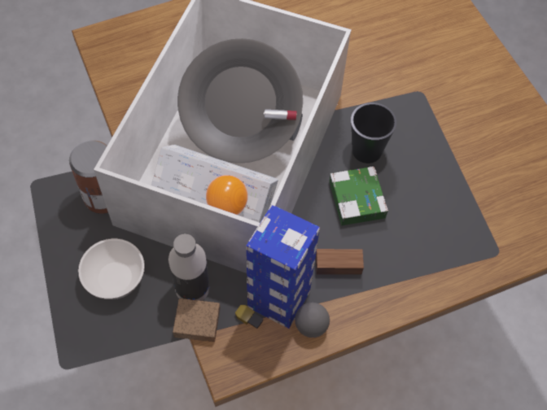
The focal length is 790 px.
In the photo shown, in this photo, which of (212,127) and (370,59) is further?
(370,59)

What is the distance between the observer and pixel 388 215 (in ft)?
4.184

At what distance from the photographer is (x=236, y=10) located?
1.295 m

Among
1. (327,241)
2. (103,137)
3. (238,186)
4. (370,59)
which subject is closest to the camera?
(238,186)

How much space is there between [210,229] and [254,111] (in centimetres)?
23.2

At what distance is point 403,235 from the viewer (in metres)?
1.258

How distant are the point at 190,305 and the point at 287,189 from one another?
0.225m

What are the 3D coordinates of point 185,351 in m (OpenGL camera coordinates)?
(-0.221, -0.366, -1.962)

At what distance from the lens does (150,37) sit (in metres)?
1.450

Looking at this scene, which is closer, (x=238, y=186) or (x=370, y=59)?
(x=238, y=186)

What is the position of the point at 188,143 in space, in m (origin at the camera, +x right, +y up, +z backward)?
(-0.145, 0.105, -1.333)

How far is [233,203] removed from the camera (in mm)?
1129

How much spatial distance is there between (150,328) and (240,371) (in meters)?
0.151

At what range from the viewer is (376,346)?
6.494ft

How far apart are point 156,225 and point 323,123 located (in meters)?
0.324

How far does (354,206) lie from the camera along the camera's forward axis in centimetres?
125.3

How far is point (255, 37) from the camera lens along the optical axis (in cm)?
133.4
